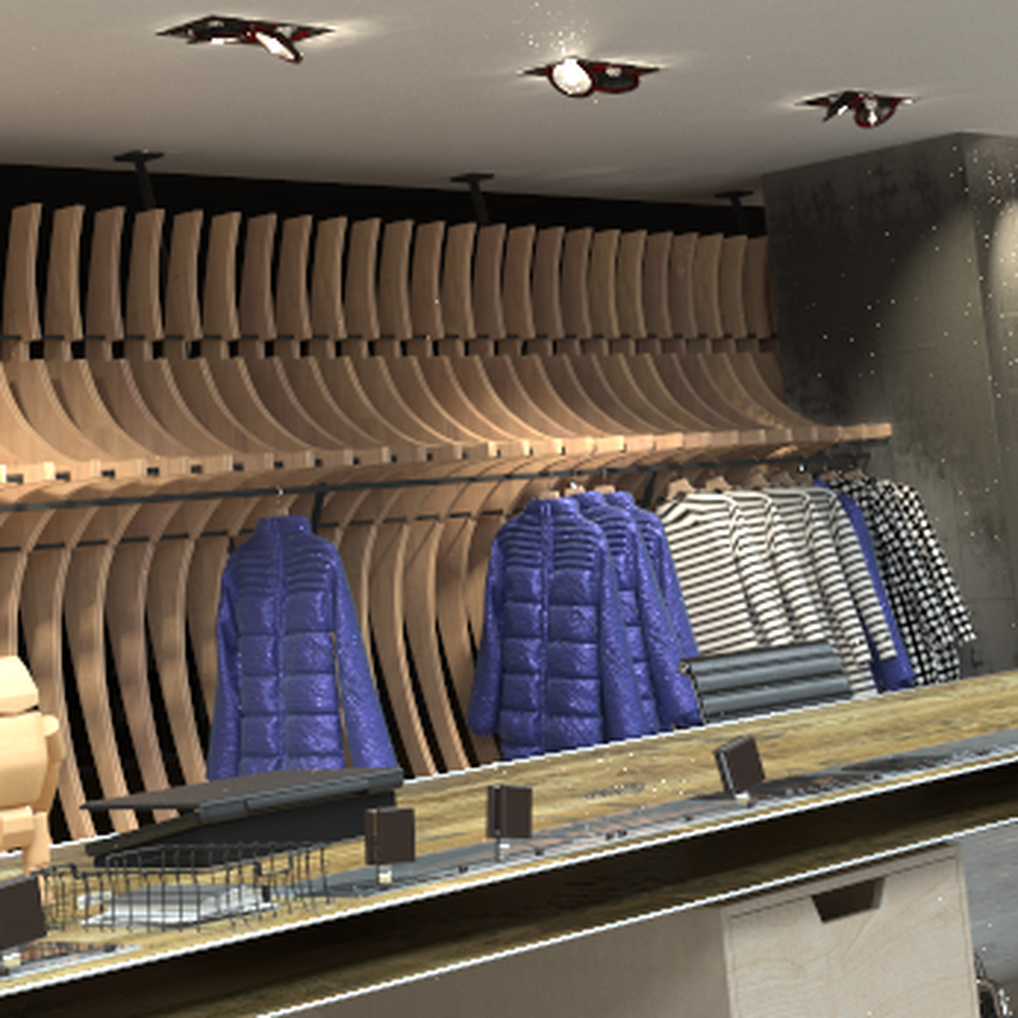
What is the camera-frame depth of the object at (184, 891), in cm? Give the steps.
Edge pixels: (46, 901), (327, 870)
Real size across the line of sight ≈ 31.4 cm
Size in pixels = √((327 − 46)² + (901 − 870)²) = 283 px
Focal length ≈ 2610 px
Depth = focal length × real size ÷ size in pixels = 2610 × 31.4 ÷ 283 = 289.6 cm
